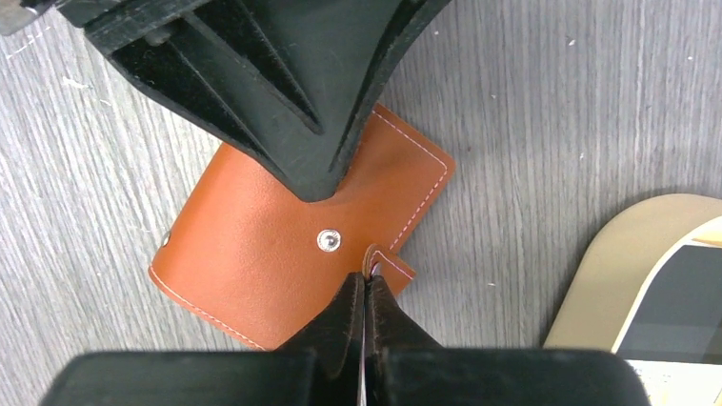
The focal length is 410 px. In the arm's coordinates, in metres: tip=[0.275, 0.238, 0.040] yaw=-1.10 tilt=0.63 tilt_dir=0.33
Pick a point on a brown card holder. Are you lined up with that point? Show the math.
Brown card holder: pixel (243, 267)
Where the gripper would land if it went straight down: (357, 260)
Gap right in the image ≈ -0.044 m
Gap up in the image ≈ 0.004 m
Image right, in the arm's axes = (cos(yaw), sin(yaw)) = (cos(-1.10), sin(-1.10)) = (0.454, -0.891)
Image up, in the arm's axes = (-sin(yaw), cos(yaw)) = (0.891, 0.454)
Move = gap right · image right + gap up · image up = -0.044 · (0.454, -0.891) + 0.004 · (0.891, 0.454) = (-0.016, 0.041) m
New position = tip + move = (0.275, 0.238) + (-0.016, 0.041) = (0.259, 0.279) m
Length of the move = √((-0.016)² + 0.041²) = 0.044 m
Lined up (within 0.02 m)? 0.044 ≥ 0.02, so no
